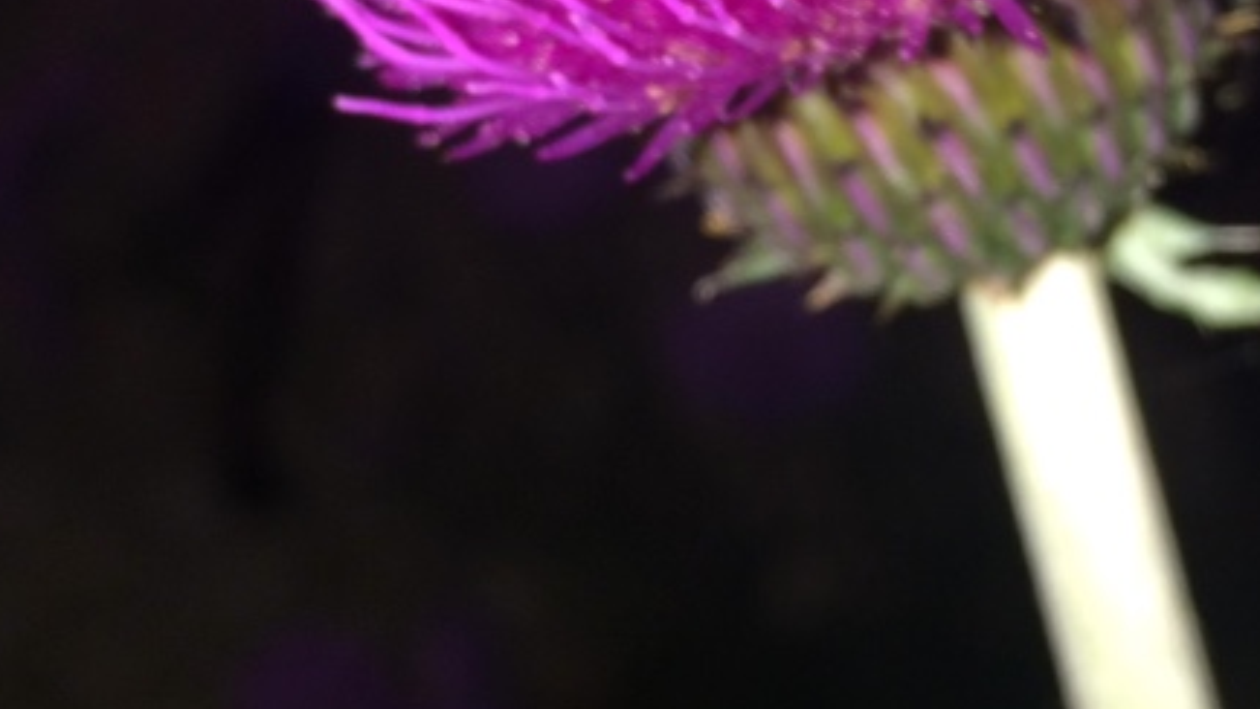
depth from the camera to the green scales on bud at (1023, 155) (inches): 4.4
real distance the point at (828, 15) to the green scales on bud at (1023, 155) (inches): 0.3
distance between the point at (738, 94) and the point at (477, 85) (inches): 0.3
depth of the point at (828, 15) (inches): 4.3
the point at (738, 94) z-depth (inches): 4.5
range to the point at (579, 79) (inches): 4.3
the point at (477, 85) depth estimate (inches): 4.3
